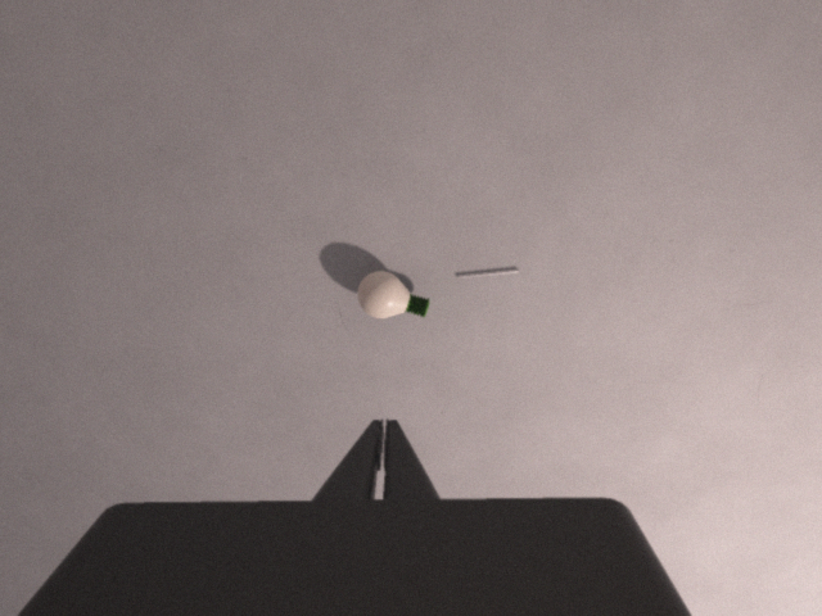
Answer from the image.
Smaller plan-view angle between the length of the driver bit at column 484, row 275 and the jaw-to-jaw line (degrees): 6
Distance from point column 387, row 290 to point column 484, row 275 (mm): 69
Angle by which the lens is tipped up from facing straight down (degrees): 27
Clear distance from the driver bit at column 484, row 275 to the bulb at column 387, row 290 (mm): 25
